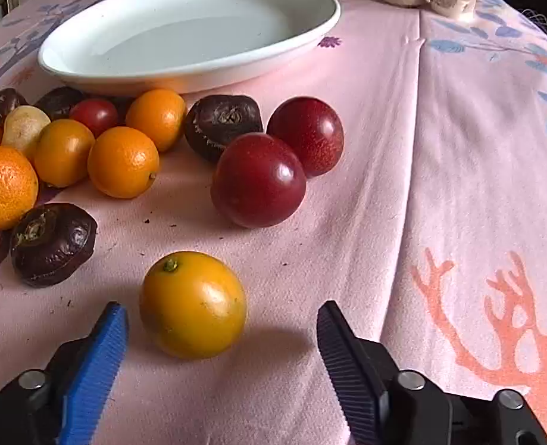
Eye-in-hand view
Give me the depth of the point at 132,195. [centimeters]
Roughly 17.0cm from the viewpoint.
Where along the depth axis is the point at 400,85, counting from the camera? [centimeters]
23.8cm or so.
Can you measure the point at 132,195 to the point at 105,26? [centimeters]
Roughly 25.2cm in a straight line.
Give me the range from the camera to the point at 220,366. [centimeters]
Depth: 12.4cm.
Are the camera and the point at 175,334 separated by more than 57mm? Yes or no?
Yes
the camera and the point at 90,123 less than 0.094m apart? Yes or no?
No
